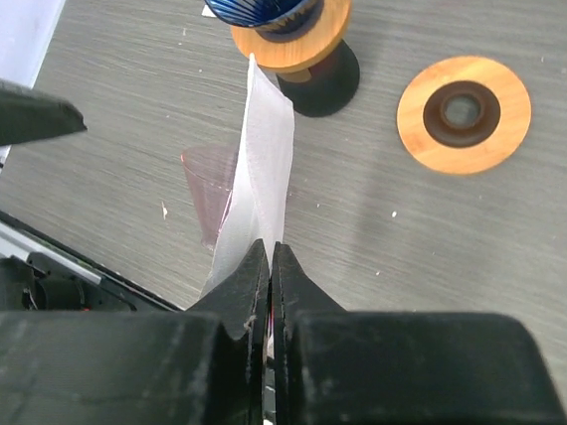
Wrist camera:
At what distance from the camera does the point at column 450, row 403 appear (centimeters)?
3.0 cm

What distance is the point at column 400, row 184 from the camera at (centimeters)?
39.9 cm

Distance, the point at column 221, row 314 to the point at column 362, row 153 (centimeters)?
36.1 cm

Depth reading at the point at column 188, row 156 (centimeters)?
48.3 cm

